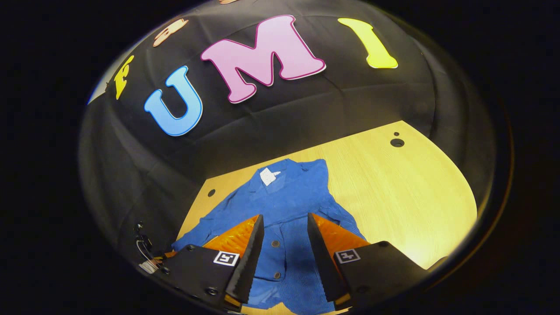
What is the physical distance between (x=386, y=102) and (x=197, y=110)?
31.08 inches

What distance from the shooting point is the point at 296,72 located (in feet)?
1.23

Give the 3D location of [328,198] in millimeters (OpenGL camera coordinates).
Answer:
(129, -117, -351)

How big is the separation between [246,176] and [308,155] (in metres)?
0.31

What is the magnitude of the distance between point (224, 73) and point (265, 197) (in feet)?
1.76

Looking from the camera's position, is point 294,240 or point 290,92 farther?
point 290,92

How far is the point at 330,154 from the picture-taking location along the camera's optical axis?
1.706ft

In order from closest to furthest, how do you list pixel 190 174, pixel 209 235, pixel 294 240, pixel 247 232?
pixel 247 232 → pixel 294 240 → pixel 209 235 → pixel 190 174

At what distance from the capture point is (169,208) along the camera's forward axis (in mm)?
633

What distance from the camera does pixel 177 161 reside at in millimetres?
691

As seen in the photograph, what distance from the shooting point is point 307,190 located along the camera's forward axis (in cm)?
41.4

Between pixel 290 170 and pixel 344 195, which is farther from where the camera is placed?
pixel 290 170

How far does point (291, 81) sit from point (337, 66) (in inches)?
6.94

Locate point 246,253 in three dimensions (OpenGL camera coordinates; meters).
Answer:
(-0.024, -0.072, -0.075)

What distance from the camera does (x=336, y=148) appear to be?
0.54m

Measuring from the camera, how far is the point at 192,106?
0.46 meters

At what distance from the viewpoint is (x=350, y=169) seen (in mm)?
417

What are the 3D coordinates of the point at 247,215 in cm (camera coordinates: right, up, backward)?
(-11.6, -21.4, -43.6)

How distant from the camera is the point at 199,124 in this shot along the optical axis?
52.8cm

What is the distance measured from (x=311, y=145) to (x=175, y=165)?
0.84 meters

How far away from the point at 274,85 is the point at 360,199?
482mm

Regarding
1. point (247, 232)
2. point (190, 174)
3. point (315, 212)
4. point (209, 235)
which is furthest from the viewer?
point (190, 174)

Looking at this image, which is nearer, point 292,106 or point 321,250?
point 321,250
